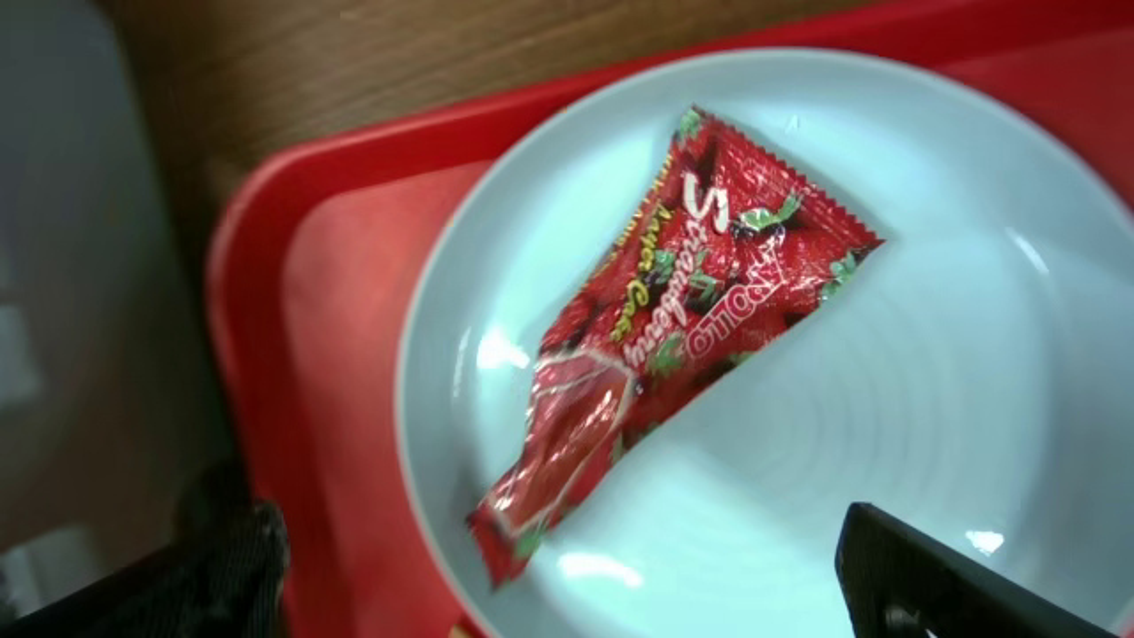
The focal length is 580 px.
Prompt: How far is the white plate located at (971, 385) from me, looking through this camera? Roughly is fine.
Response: Approximately 14 cm.

